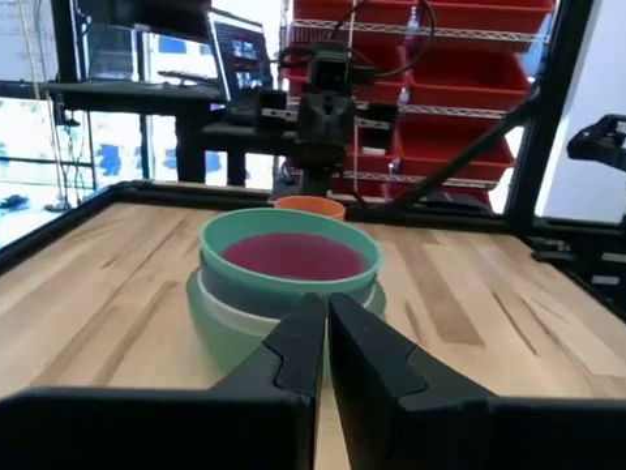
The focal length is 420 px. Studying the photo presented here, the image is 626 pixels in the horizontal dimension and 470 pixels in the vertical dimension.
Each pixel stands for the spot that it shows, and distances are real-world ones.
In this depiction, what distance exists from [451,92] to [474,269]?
4.597 feet

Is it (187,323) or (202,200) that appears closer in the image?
(187,323)

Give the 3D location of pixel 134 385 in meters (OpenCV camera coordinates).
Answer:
(-0.146, 0.123, 0.333)

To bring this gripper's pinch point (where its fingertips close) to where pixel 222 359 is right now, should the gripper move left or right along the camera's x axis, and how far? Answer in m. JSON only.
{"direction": "left", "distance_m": 0.074}

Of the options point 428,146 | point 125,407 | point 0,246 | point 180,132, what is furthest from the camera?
point 428,146

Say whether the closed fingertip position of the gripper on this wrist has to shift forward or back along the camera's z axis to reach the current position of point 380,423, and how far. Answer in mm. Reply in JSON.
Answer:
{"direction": "back", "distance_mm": 45}

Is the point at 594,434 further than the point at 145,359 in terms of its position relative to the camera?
No

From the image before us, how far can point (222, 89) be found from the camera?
1.051m

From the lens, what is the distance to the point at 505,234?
2.673ft

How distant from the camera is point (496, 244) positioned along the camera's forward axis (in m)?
0.753

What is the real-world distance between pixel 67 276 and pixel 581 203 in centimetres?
198.0

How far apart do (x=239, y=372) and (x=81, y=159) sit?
3634 mm

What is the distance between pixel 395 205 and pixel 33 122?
3.376m

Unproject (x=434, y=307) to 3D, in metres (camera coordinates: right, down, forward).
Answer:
(0.145, 0.087, 0.515)

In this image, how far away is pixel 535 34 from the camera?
1.783 meters

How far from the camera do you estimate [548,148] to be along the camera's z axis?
77.2 cm

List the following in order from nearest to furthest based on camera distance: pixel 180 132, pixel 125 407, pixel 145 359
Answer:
1. pixel 125 407
2. pixel 145 359
3. pixel 180 132

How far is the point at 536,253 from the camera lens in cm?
71.0

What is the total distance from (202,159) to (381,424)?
107.2 cm

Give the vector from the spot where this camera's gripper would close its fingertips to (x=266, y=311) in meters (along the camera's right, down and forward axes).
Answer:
(-0.035, 0.033, 0.181)

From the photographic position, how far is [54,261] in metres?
0.522

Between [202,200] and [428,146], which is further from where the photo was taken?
[428,146]

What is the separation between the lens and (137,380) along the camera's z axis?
0.339m

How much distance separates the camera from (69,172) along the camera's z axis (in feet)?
10.484

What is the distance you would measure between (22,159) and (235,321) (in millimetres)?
3704

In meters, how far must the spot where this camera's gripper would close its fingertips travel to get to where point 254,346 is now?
0.205

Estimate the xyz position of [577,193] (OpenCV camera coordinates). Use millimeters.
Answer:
(1107, -172, 1843)
